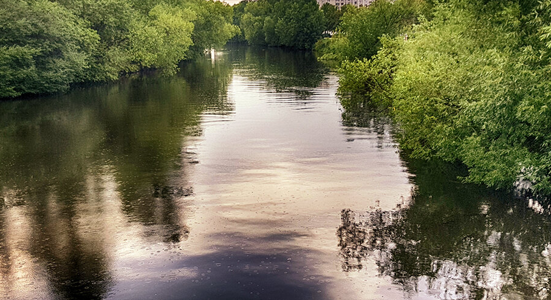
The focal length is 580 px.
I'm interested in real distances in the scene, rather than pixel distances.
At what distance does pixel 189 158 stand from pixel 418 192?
12.3m

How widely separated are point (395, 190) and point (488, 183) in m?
3.90

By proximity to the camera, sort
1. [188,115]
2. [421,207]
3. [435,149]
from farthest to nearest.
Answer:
[188,115] > [435,149] > [421,207]

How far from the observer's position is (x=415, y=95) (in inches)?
1124

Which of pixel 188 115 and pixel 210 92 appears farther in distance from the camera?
pixel 210 92

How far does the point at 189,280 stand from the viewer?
1631 cm

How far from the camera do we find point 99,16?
207 feet

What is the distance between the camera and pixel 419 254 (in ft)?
58.7

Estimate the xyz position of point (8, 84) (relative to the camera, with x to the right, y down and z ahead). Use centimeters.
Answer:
(-2378, -588, 5296)

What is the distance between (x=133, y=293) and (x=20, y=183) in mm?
13304

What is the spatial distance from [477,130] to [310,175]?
780 cm

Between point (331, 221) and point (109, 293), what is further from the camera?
point (331, 221)

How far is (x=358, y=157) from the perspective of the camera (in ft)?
100

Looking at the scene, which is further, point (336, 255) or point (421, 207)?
point (421, 207)

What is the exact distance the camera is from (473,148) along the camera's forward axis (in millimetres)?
24634

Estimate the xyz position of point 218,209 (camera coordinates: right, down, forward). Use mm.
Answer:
(-2160, 2246, 22294)

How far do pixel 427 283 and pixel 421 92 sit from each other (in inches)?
549

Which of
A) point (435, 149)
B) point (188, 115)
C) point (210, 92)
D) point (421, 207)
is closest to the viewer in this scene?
point (421, 207)

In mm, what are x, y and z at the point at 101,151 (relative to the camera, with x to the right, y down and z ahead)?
(-9607, 81, 32761)

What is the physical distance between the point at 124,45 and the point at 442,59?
47035mm

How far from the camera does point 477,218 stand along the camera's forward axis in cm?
2102

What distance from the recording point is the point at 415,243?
18751mm

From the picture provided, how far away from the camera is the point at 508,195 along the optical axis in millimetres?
23692
